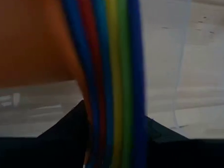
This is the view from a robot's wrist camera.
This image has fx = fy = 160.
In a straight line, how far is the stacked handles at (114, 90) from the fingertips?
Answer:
About 3.5 centimeters.
